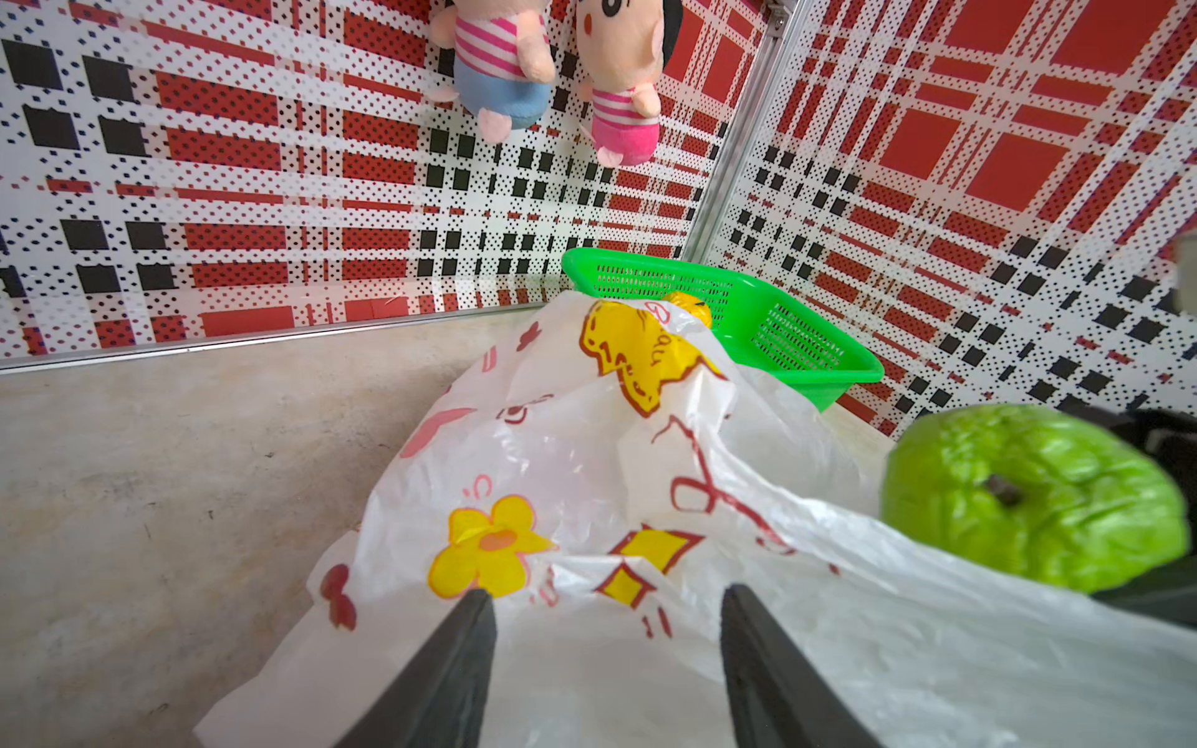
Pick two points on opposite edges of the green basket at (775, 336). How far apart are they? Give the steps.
Physical span ~ 35.1 cm
Opposite edges: (596, 248), (867, 383)
Span in the image = sqrt((867 - 596)**2 + (383 - 248)**2) = 303 px
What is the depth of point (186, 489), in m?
0.252
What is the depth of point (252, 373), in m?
0.341
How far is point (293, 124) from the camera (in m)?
0.353
